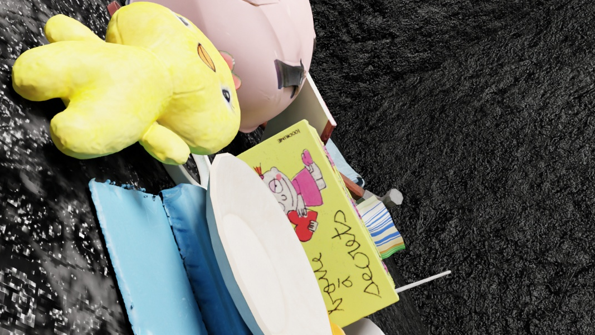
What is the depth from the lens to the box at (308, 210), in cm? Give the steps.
Opposite edges: (273, 136), (371, 314)
Real size parallel to the image plane ≈ 23.4 cm
Apparent size = sqrt((371 - 273)^2 + (314 - 136)^2) = 203 px
Focal length ≈ 510 px
Depth = focal length * real size / apparent size = 510 * 23.4 / 203 = 58.8 cm
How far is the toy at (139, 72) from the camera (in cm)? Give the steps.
Opposite edges: (12, 84), (238, 84)
Real size parallel to the image plane ≈ 16.8 cm
Apparent size = 238 - 12 = 226 px
Depth = focal length * real size / apparent size = 510 * 16.8 / 226 = 37.9 cm
